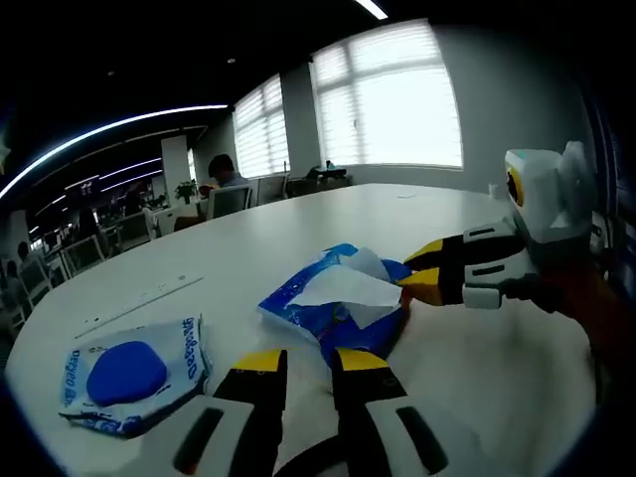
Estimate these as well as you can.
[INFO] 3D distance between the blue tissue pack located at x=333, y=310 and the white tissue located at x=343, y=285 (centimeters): 1.9
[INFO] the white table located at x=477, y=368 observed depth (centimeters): 11.8
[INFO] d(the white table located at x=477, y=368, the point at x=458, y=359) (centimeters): 2.2
